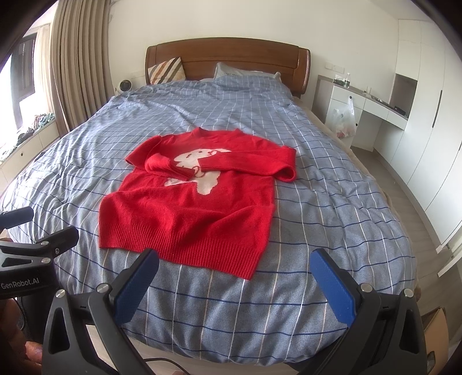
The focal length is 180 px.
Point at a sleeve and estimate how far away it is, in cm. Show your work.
Location: (276, 163)
Edge pixels: (214, 154), (295, 165)
Size in pixels = √((295 - 214)² + (165 - 154)²) = 82 px
Actual size ≈ 20.1 cm
Depth = focal length · actual size / size in pixels = 180 · 20.1 / 82 = 44.1 cm
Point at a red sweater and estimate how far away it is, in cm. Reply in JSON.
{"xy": [196, 199], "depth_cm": 31.2}
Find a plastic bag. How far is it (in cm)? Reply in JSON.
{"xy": [342, 124], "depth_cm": 135.7}
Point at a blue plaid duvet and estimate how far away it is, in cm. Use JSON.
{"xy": [271, 318], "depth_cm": 21.1}
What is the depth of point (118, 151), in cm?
46.8
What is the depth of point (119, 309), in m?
0.056
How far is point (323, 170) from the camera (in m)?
0.432
